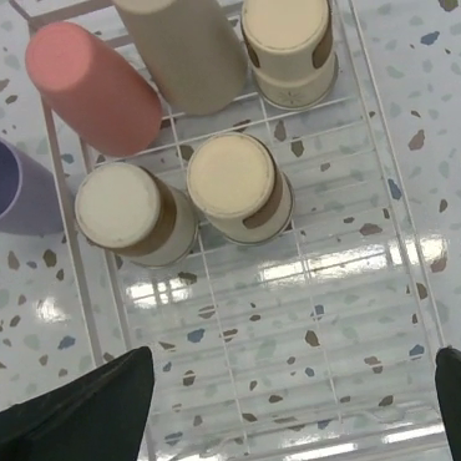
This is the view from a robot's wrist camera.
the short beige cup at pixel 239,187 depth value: 14in
